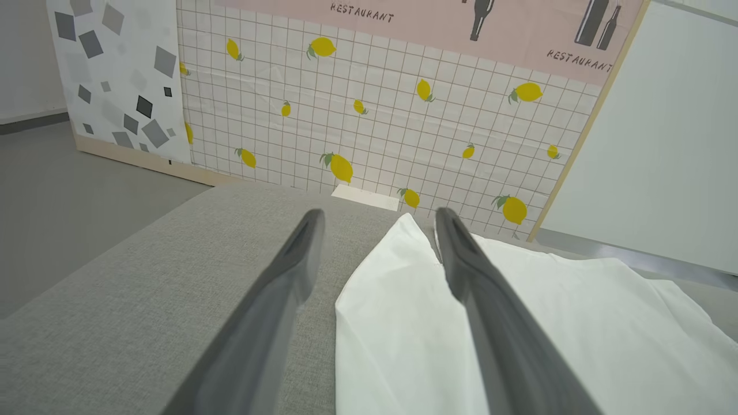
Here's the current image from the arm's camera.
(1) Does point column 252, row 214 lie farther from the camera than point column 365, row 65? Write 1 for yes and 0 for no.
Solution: 0
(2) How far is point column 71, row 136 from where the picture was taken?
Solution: 121.9cm
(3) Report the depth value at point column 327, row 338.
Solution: 22.5cm
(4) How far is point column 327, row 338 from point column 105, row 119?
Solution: 127.4cm
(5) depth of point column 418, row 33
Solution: 72.7cm
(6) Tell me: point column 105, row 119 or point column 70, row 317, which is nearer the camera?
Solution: Point column 70, row 317
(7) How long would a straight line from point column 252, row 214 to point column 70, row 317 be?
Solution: 19.4cm
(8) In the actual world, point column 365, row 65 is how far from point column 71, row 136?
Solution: 141.1cm
